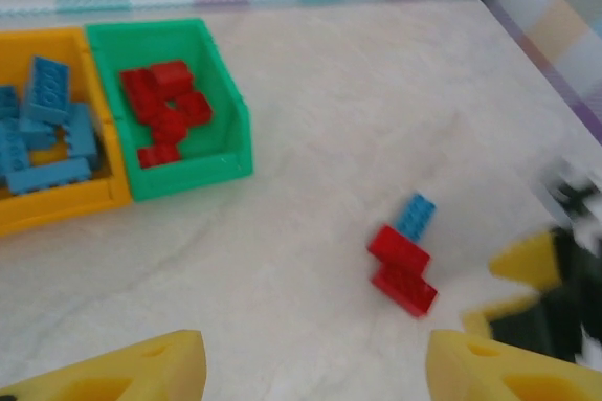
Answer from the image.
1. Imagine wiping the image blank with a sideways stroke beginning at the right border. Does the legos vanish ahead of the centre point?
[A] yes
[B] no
A
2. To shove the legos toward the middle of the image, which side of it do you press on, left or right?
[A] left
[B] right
B
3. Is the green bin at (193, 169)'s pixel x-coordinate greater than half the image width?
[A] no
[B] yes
A
